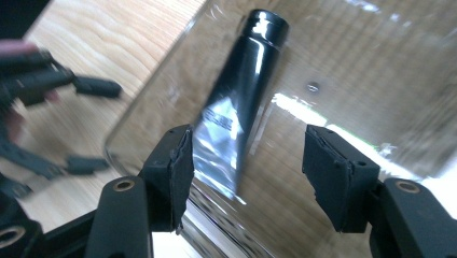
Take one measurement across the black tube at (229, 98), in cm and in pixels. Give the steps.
Actual size ~ 4.0 cm
Endpoints: (210, 93), (258, 107)
Apparent size = sqrt((258 - 210)**2 + (107 - 93)**2) = 50 px
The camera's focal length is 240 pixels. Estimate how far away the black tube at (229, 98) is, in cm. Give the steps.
Distance = focal length * actual size / apparent size = 240 * 4.0 / 50 = 19.2 cm
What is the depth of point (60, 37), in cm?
29.7
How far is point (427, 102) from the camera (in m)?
0.168
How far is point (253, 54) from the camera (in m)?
0.185
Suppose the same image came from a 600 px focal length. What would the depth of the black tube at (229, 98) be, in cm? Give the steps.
Distance = focal length * actual size / apparent size = 600 * 4.0 / 50 = 48.0 cm
